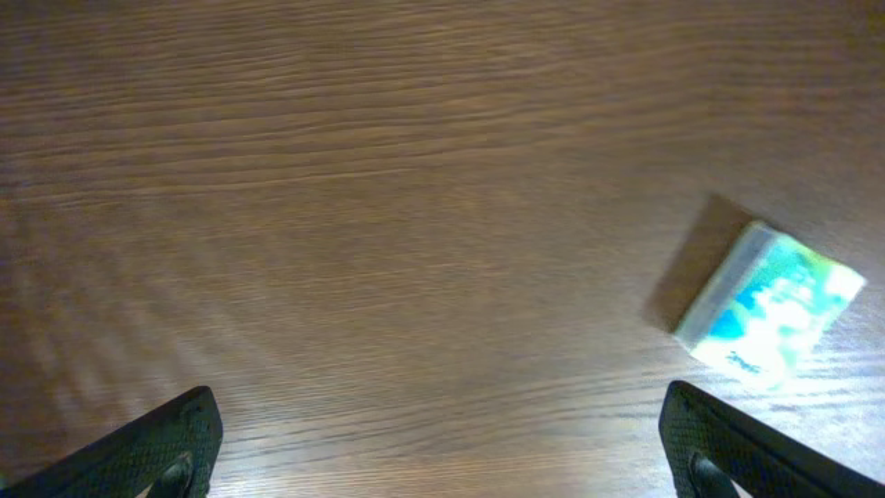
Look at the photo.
(1) What distance lies between the green Kleenex tissue pack at <779, 291> and the tips of the gripper?
Solution: roughly 205 millimetres
